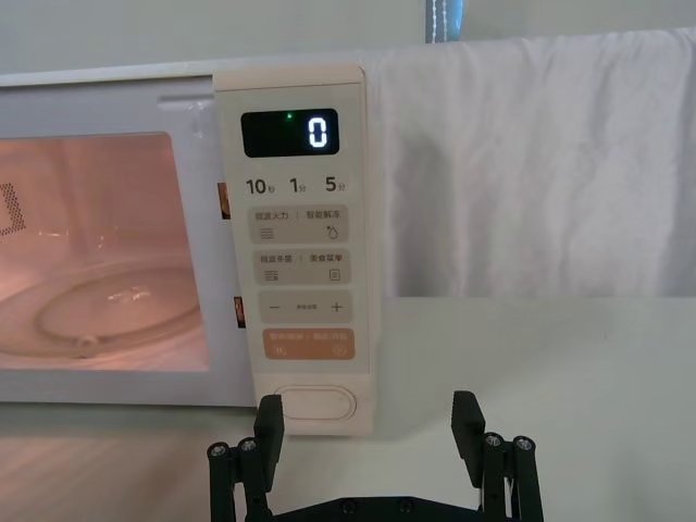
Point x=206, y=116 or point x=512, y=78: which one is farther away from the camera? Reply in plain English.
That's point x=512, y=78.

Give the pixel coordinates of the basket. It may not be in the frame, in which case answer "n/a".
n/a

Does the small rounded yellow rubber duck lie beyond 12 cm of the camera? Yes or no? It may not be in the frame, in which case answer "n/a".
n/a

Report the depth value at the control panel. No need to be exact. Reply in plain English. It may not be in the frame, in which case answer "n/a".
It's about 25 cm away.

